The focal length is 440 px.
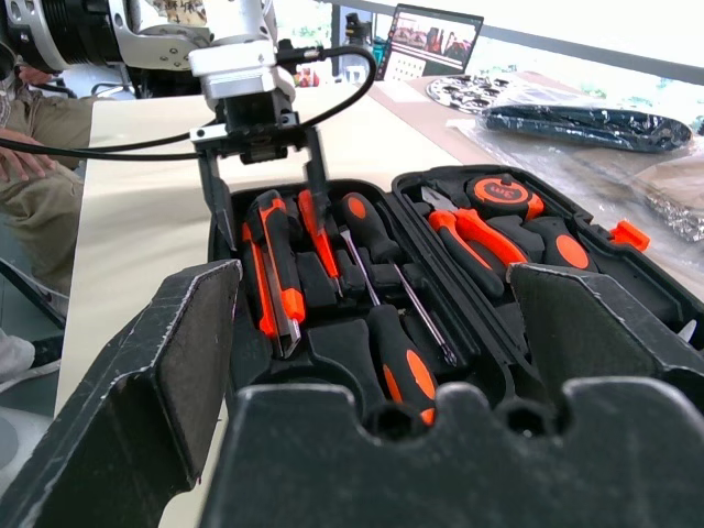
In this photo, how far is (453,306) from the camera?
26.7cm

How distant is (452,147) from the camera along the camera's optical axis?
541mm

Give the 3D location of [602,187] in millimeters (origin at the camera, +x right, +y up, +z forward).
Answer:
(253, 76, 427)

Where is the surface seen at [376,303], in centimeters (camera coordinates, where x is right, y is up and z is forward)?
(1.9, -2.4, 27.1)

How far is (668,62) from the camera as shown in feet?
2.465

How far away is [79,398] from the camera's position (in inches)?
2.17

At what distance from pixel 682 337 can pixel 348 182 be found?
256mm

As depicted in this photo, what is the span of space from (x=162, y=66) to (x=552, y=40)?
0.846 metres

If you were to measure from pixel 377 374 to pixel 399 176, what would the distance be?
217 millimetres

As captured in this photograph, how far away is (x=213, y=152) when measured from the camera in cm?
29.5

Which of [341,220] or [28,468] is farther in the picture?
[341,220]

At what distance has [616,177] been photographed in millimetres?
429

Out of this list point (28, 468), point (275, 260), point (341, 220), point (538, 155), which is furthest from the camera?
point (538, 155)

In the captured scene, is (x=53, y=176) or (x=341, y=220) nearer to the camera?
(x=341, y=220)

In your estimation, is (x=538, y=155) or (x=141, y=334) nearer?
(x=141, y=334)

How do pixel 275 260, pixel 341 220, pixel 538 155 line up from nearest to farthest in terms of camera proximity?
pixel 275 260 → pixel 341 220 → pixel 538 155

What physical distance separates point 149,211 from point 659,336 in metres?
0.395

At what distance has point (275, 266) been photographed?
282 millimetres

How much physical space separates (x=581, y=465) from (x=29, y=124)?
1.423 m

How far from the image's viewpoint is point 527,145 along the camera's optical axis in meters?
0.523

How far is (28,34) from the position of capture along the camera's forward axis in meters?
0.278

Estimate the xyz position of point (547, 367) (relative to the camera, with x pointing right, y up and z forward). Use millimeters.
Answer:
(40, -21, 86)
